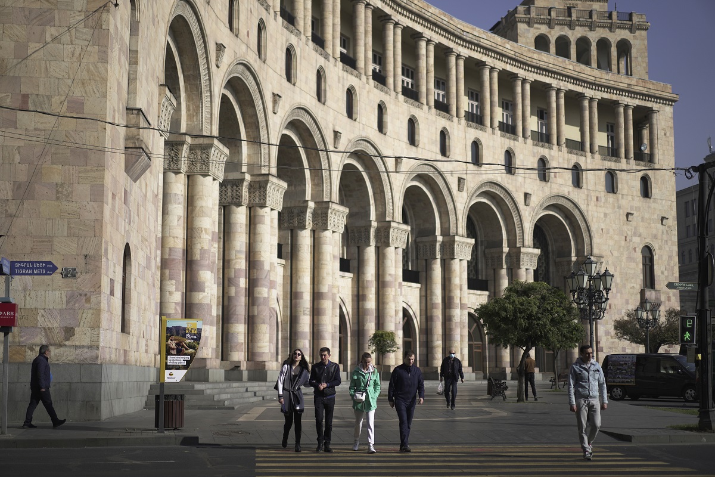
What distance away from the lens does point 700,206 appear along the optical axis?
60.2ft

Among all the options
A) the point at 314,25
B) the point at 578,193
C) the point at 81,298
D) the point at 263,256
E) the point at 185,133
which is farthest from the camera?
the point at 578,193

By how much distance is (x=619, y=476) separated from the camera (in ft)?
37.7

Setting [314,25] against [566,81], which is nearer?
[314,25]

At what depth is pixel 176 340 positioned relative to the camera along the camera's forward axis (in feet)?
52.7

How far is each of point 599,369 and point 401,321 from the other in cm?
2779

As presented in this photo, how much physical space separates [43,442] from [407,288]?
1227 inches

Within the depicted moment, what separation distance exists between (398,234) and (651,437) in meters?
25.3

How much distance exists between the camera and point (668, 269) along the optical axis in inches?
2218

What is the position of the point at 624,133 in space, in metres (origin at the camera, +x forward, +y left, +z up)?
(55.72, -16.28, 6.41)

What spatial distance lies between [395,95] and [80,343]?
26886 millimetres

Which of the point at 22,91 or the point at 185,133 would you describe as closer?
the point at 22,91

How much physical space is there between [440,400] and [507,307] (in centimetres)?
379

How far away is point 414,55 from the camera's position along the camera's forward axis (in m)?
46.7

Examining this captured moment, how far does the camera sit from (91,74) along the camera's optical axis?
59.7ft

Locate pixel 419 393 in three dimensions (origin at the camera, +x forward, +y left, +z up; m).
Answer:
(14.58, -0.98, -2.47)

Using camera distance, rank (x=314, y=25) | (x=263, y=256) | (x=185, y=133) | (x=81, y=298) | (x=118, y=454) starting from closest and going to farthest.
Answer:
1. (x=118, y=454)
2. (x=81, y=298)
3. (x=185, y=133)
4. (x=263, y=256)
5. (x=314, y=25)

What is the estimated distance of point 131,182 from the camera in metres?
20.3

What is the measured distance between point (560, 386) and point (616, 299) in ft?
33.1

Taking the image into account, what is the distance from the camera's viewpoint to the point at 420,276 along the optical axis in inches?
1795

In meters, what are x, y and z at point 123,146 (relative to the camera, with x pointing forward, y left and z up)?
(19.33, 4.94, 1.95)

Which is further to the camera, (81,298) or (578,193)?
(578,193)

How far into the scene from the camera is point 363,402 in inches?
557
